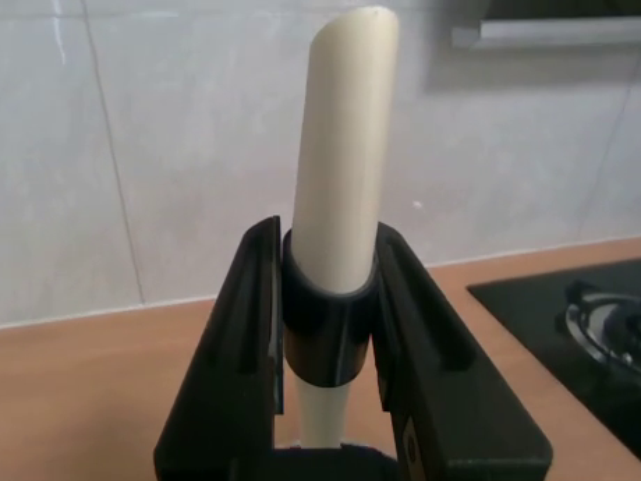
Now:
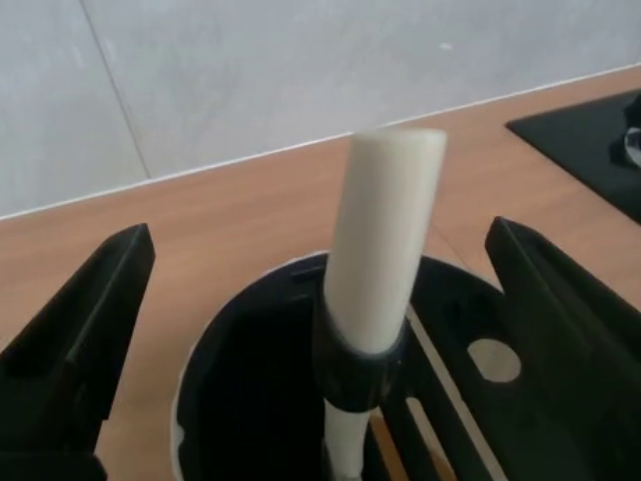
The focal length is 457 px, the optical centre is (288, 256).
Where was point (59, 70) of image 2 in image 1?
[81, 207]
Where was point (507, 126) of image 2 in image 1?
[468, 289]
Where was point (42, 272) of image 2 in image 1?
[30, 391]
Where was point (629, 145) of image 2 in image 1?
[569, 319]
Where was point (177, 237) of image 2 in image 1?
[164, 367]
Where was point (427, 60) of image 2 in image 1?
[401, 224]
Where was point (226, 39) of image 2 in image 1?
[231, 195]
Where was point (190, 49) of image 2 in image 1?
[198, 200]
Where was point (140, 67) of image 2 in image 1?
[152, 211]
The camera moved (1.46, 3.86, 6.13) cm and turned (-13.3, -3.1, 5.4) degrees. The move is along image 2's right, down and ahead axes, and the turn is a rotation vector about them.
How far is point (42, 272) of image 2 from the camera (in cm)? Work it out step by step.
Same point in image 1: (30, 391)
Lens distortion: small
Without the rotation = (30, 391) rotated by (13.3, 3.1, -5.4) degrees = (80, 300)
Parallax in x = 80 − 42 = 38 px
Pixels from centre = 80 − 288 = -208 px
Depth = (focal length × move right − pixels from centre × move ahead) / parallax = (457 × 1.46 − (-208) × 6.13) / 38 = (667.22 − (-1275.04)) / 38 = 1942.26 / 38 = 51.1 cm
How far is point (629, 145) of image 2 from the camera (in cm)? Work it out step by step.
Same point in image 1: (569, 319)
Lens distortion: too large to triangulate
Depth ≈ 48.7 cm
